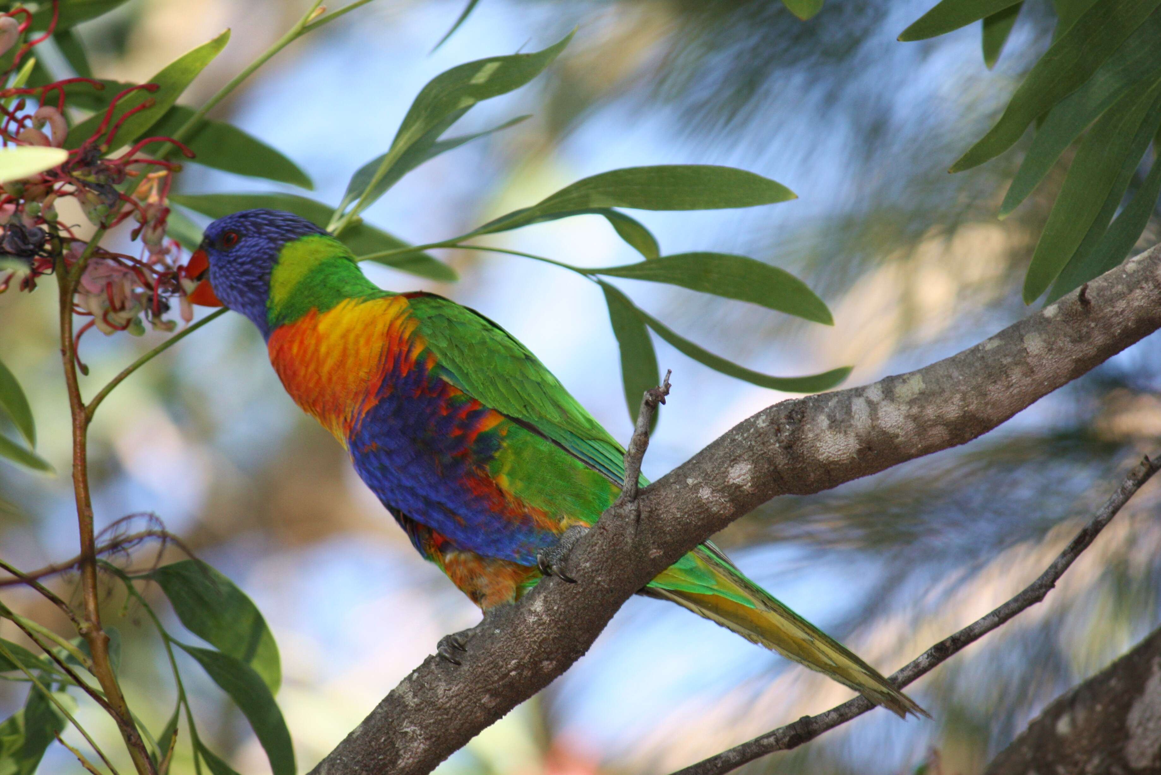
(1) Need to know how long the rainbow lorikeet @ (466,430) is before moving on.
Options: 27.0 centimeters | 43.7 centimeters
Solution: 27.0 centimeters
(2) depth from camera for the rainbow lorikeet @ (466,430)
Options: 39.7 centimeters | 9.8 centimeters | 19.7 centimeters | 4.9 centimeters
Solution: 39.7 centimeters
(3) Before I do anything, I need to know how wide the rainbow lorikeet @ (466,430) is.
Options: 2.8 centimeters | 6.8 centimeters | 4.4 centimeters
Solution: 6.8 centimeters
